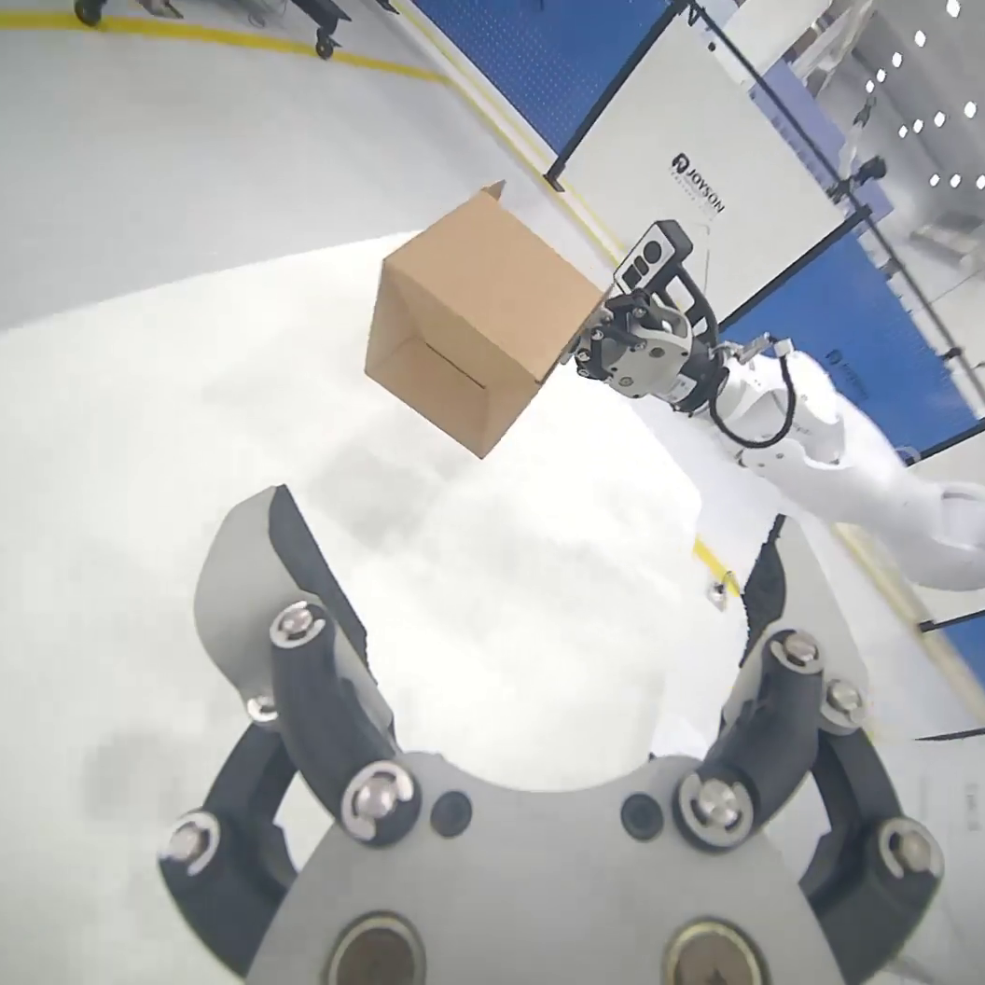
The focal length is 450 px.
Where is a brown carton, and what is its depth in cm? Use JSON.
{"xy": [478, 312], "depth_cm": 18.5}
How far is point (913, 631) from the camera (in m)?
3.195
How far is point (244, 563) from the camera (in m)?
0.084
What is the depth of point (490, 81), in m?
2.619
